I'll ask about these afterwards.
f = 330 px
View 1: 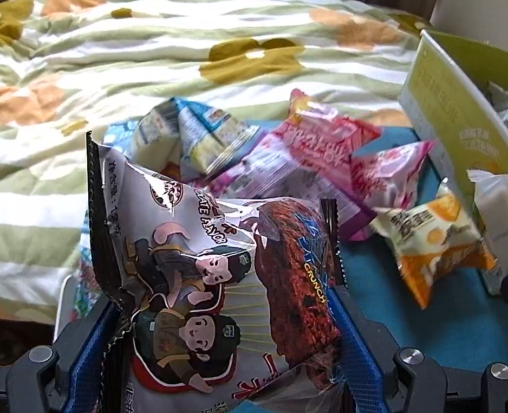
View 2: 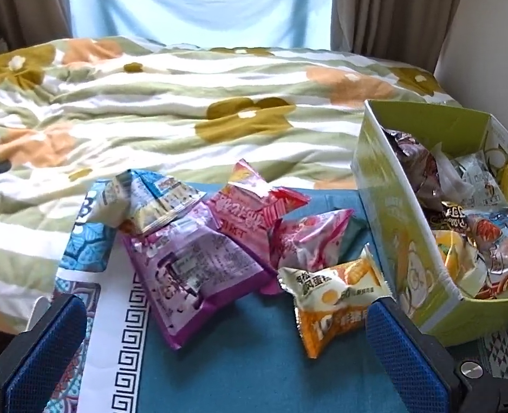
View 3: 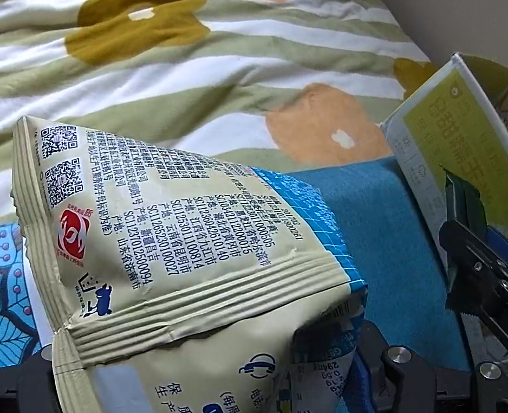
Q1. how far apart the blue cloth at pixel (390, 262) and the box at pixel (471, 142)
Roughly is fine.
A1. 127 millimetres

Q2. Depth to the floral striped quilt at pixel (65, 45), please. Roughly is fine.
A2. 444 millimetres

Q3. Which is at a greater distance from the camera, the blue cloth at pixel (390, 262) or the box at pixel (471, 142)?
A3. The blue cloth

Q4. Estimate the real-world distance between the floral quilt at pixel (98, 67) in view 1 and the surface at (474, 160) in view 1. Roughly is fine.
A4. 849 millimetres

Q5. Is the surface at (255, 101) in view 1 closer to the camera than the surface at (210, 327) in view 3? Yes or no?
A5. No

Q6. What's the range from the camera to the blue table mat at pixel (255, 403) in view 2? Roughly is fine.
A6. 283 millimetres

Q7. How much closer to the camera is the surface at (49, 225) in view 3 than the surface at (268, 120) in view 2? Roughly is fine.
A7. 797 millimetres

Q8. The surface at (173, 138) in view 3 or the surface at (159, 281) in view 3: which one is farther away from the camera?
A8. The surface at (173, 138) in view 3

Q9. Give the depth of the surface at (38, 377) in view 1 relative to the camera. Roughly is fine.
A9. 60 millimetres

